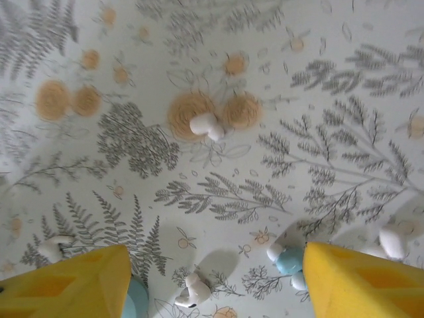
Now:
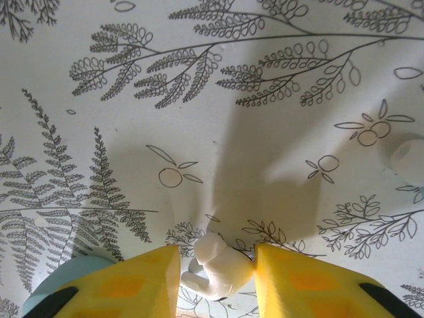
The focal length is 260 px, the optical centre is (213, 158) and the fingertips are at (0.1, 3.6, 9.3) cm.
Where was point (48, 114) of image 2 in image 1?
[140, 206]
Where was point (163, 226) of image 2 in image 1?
[173, 267]
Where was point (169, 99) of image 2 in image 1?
[191, 211]
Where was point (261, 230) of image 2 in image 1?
[217, 276]
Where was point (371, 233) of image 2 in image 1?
[263, 285]
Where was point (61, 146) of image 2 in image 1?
[140, 220]
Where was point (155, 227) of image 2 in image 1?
[169, 267]
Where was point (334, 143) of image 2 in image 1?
[249, 240]
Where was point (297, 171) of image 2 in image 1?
[234, 249]
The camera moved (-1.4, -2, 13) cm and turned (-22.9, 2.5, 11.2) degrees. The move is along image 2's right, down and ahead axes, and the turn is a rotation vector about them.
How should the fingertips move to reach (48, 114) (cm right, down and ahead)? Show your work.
Match in image 1: (140, 206)
Lens distortion: small
Corrected for the turn = (140, 206) rotated by (22.9, -2.5, -11.2) degrees = (128, 116)
Disparity in x = 128 - 48 = 80 px
Pixels from centre = 128 - 213 = -85 px
Depth = (focal length * move right - pixels from centre * move ahead) / disparity = (260 * (-1.4) - (-85) * 13) / 80 = (-364 - (-1105)) / 80 = 741 / 80 = 9.3 cm
Right of the camera = (x - centre x) * depth / focal length = (48 - 213) * 9.3 / 260 = -5.9 cm
Down from the camera = (y - centre y) * depth / focal length = (114 - 158) * 9.3 / 260 = -1.6 cm
Offset = (right, down, depth) - fingertips = (-5.9, -1.6, 9.3) - (0.1, 3.6, 9.3) = (-6.0, -5.2, 0.0) cm
Between the fingers? no
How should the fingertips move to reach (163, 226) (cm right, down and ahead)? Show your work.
Match in image 1: (173, 267)
Lens distortion: small
Corrected for the turn = (173, 267) rotated by (22.9, -2.5, -11.2) degrees = (176, 164)
Disparity in y = 164 - 226 = -62 px
Pixels from centre = 164 - 158 = 6 px
Depth = (focal length * move down - pixels from centre * move ahead) / disparity = (260 * (-2) - 6 * 13) / (-62) = (-520 - 78) / (-62) = -598 / (-62) = 9.6 cm
Right of the camera = (x - centre x) * depth / focal length = (163 - 213) * 9.6 / 260 = -1.8 cm
Down from the camera = (y - centre y) * depth / focal length = (226 - 158) * 9.6 / 260 = 2.5 cm
Offset = (right, down, depth) - fingertips = (-1.8, 2.5, 9.6) - (0.1, 3.6, 9.3) = (-1.9, -1.1, 0.3) cm
Between the fingers? maybe
